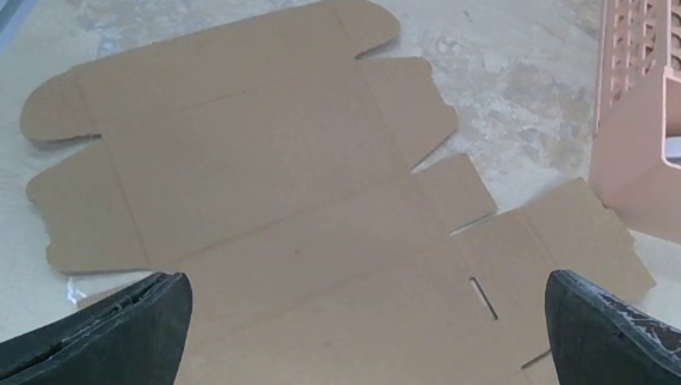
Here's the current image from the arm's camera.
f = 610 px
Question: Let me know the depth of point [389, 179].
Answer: 15.6 inches

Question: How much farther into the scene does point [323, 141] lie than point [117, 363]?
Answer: 11.3 inches

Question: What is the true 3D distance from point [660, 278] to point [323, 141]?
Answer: 9.7 inches

